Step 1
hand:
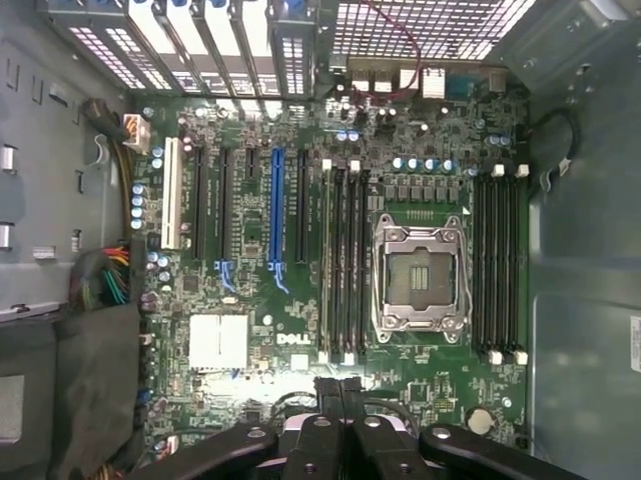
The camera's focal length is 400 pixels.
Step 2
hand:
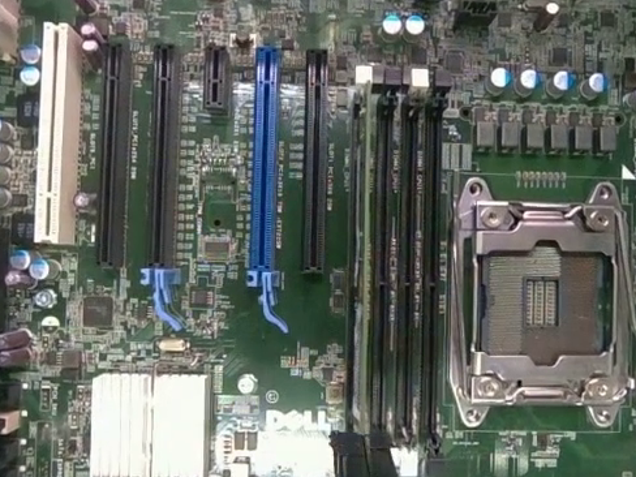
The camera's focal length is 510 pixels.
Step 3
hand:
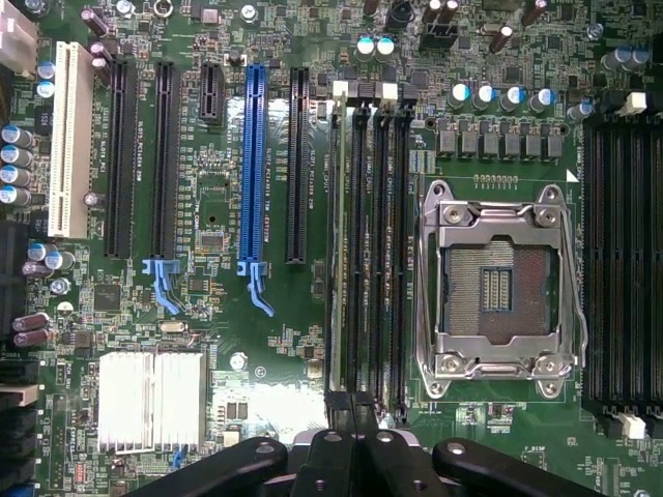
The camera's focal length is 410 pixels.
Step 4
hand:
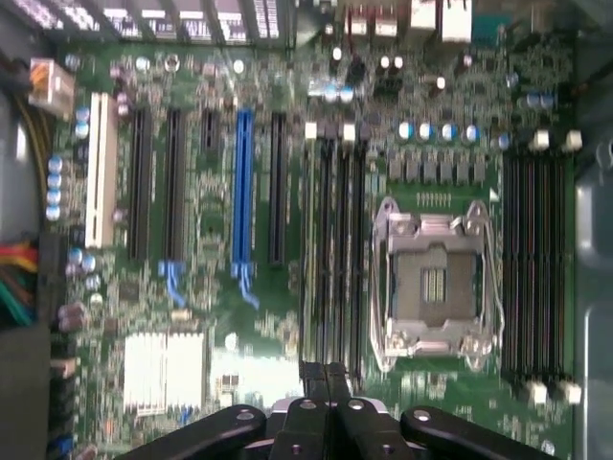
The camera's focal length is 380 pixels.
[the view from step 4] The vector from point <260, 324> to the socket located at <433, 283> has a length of 10.7cm.
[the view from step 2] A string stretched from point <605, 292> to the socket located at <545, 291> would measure 2.6cm.
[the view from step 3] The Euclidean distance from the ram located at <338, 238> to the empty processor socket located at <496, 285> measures 7.8cm.
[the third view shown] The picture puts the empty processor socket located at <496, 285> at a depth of 19.3cm.
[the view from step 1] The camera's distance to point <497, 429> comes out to 31.8cm.
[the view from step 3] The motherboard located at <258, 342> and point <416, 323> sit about 7.5cm from each other.
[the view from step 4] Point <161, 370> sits 21.4cm from the camera.
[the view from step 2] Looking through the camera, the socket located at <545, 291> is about 20.9cm away.
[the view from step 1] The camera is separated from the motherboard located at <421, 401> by 31.7cm.
